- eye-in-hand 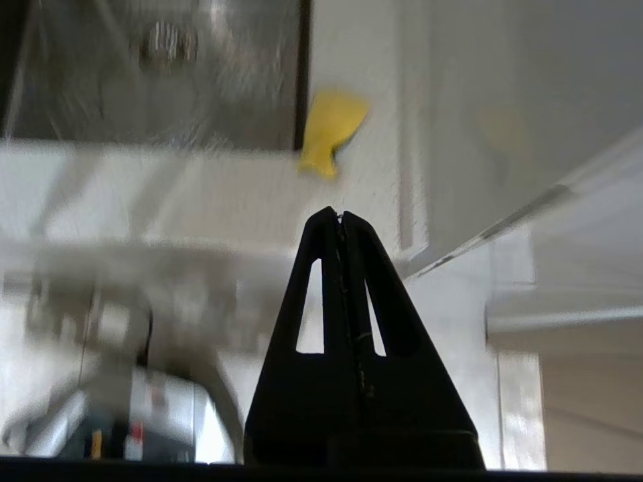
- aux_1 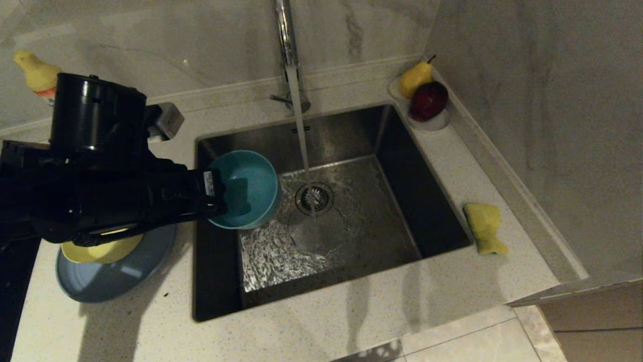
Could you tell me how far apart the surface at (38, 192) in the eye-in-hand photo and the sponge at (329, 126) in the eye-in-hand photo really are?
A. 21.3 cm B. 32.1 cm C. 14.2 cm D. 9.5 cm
B

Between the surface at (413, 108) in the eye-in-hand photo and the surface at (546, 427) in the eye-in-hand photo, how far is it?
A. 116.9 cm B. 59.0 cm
A

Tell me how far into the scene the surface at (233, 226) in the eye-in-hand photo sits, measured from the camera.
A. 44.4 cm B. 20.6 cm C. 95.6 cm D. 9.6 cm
A

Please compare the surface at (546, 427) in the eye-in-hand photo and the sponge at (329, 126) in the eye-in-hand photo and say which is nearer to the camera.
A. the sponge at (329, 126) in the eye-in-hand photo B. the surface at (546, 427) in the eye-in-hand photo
A

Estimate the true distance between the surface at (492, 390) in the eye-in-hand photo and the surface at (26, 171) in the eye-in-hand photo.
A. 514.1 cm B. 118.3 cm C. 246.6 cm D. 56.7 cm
B

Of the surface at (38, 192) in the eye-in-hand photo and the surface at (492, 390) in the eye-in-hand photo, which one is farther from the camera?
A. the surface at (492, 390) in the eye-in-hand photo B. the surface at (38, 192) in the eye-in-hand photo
A

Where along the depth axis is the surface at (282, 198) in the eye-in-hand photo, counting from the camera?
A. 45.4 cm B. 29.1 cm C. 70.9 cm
A

